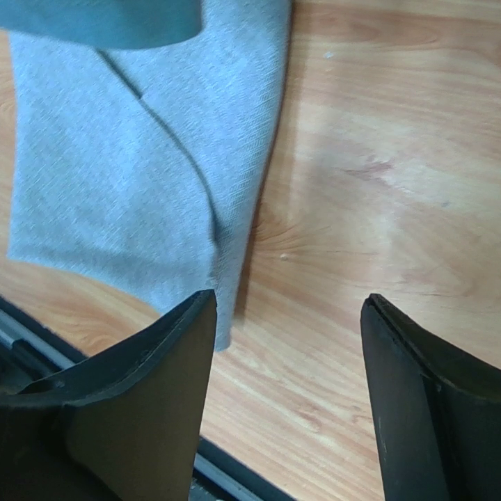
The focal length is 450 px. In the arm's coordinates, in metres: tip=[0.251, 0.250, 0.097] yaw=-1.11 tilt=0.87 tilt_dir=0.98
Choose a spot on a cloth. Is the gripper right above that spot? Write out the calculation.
Cloth: pixel (146, 129)
Going straight down, the gripper lands at: (375, 260)
Offset right in the picture ≈ -0.151 m
Offset up in the picture ≈ 0.072 m
Picture right, in the arm's axes = (cos(yaw), sin(yaw)) = (cos(-1.11), sin(-1.11)) = (0.445, -0.896)
Picture up, in the arm's axes = (-sin(yaw), cos(yaw)) = (0.896, 0.445)
Move = offset right × picture right + offset up × picture up = -0.151 × (0.445, -0.896) + 0.072 × (0.896, 0.445) = (-0.003, 0.167) m
Target = tip + move = (0.251, 0.250) + (-0.003, 0.167) = (0.248, 0.417) m
Length of the move = √((-0.003)² + 0.167²) = 0.167 m
Lined up (within 0.02 m)? 0.167 ≥ 0.02, so no
